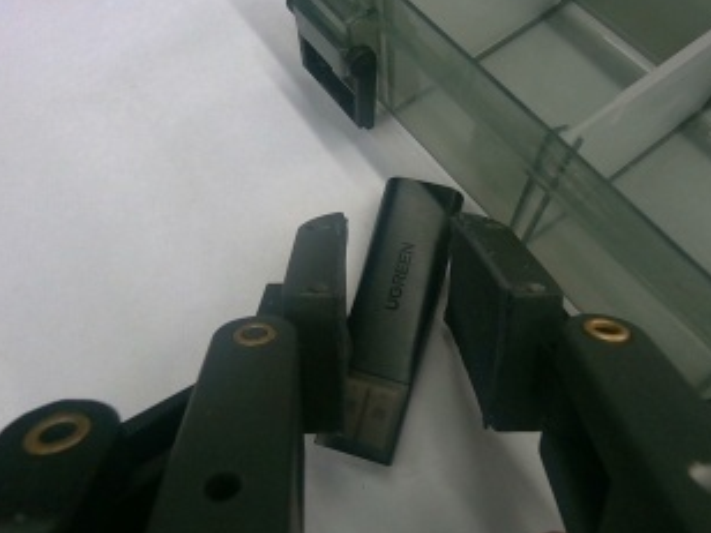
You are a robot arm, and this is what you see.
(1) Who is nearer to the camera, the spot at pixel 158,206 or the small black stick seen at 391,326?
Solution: The small black stick seen at 391,326
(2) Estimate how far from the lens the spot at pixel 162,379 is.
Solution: 4.4 in
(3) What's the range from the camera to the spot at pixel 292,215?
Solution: 4.9 in
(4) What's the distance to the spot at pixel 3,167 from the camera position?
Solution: 5.4 in
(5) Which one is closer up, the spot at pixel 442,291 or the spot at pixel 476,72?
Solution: The spot at pixel 476,72
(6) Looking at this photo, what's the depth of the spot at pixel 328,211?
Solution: 4.9 in
